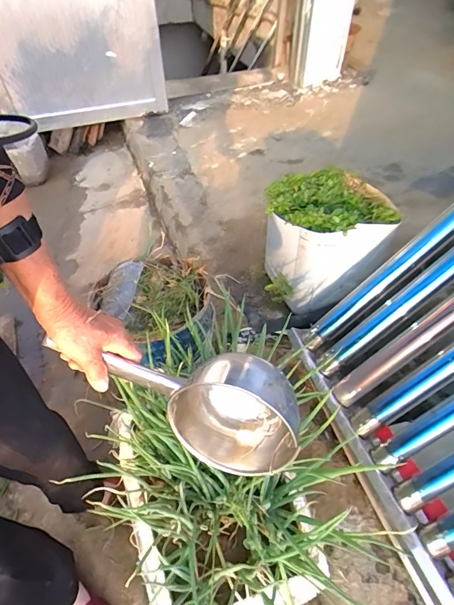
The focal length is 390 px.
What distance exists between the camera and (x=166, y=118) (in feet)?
6.046

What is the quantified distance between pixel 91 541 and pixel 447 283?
0.996 meters

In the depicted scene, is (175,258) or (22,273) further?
(175,258)

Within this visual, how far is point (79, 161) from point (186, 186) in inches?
24.65

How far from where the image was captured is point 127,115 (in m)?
1.802

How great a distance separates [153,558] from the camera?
71.0 centimetres

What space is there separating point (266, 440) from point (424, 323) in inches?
19.79

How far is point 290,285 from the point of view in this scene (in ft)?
3.639

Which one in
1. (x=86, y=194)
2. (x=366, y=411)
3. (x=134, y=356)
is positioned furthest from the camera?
(x=86, y=194)

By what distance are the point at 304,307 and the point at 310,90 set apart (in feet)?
5.341

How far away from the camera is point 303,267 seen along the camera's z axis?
1015 millimetres

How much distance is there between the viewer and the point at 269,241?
3.789 ft

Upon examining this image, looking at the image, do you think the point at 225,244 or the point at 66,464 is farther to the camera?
the point at 225,244

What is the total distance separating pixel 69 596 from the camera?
0.782m

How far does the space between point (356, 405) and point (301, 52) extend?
1.751 metres

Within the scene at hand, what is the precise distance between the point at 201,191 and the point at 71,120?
2.533 ft

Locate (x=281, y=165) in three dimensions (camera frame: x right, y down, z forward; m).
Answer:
(0.254, -0.634, 1.807)

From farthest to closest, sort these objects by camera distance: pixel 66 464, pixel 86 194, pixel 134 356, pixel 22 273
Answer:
pixel 86 194 > pixel 66 464 > pixel 134 356 > pixel 22 273

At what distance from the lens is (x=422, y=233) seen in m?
0.924

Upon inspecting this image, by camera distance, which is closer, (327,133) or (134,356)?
(134,356)

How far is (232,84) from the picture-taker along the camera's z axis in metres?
2.305

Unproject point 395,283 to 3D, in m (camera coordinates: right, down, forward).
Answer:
(0.397, -0.045, 0.921)

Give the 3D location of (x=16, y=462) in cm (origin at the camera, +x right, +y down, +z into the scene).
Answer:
(-29.7, 22.6, 54.9)
